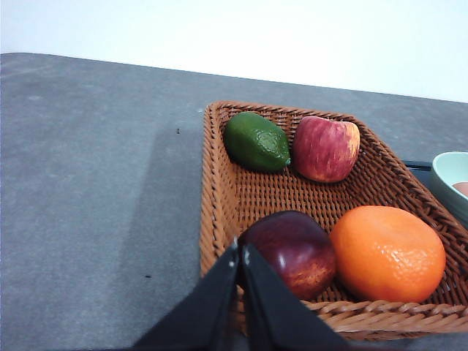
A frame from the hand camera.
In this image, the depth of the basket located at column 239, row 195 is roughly 0.336 meters.
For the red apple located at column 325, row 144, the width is 0.067 meters.
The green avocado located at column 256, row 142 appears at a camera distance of 0.350 meters.
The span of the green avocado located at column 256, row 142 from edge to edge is 0.057 meters.
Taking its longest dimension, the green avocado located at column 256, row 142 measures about 0.081 meters.
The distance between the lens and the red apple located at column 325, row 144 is 0.337 meters.
